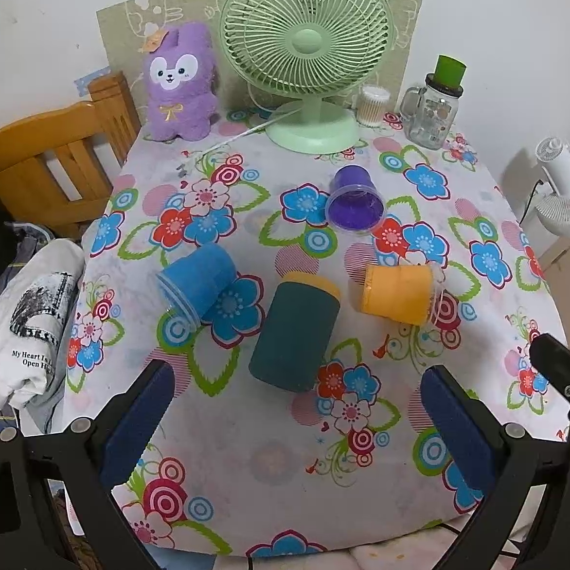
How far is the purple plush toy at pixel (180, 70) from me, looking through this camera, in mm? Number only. 389
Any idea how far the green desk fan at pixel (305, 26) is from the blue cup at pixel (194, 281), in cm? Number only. 31.4
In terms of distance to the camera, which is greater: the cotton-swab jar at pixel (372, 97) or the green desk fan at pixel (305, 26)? cotton-swab jar
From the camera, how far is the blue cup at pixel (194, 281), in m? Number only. 0.288
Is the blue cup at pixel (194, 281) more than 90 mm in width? No
